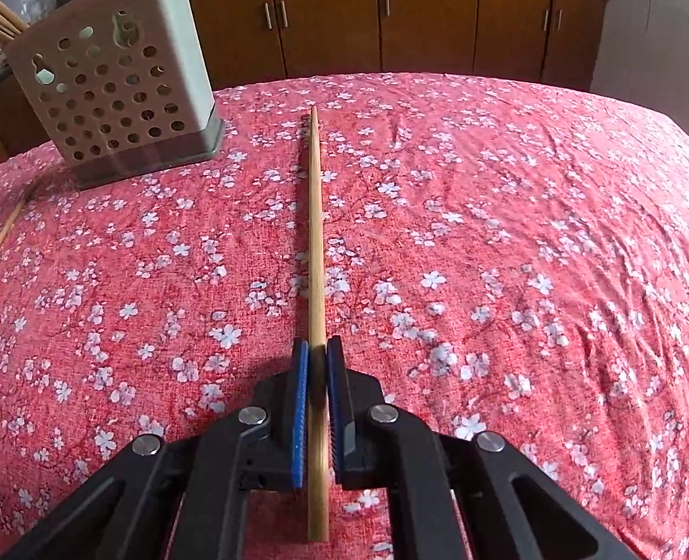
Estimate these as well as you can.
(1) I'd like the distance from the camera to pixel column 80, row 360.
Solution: 12.8 cm or so.
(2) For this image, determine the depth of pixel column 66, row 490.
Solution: Looks like 9.0 cm.
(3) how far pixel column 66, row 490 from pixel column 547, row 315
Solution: Roughly 22.7 cm in a straight line.
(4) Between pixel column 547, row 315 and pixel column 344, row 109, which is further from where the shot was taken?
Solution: Pixel column 344, row 109 is further away.
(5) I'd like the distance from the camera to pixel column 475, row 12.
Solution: Around 97.5 cm.
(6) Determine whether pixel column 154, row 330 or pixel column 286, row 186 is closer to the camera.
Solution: Pixel column 154, row 330 is closer to the camera.
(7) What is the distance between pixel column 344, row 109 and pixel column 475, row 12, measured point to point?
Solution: ~127.7 cm
